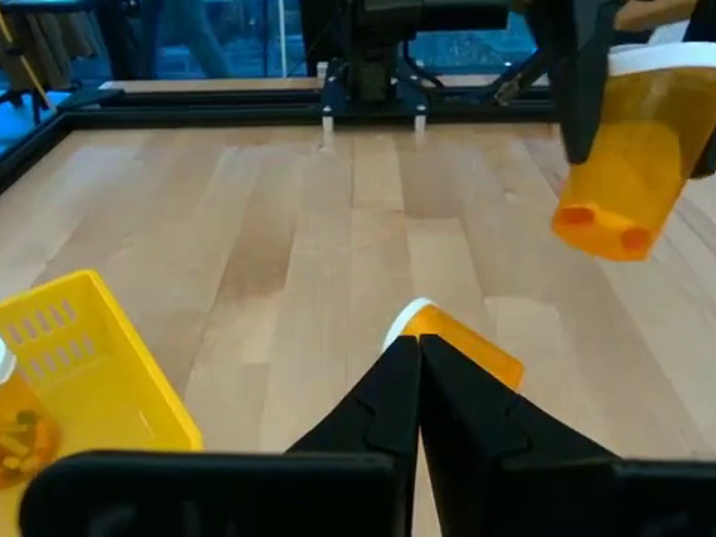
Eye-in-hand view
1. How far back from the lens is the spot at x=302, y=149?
~52.9cm
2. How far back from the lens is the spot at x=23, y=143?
~50.7cm
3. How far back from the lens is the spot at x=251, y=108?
~58.2cm
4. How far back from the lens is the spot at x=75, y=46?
~252.5cm
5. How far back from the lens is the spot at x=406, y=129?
~57.0cm
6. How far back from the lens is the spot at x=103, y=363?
~28.5cm
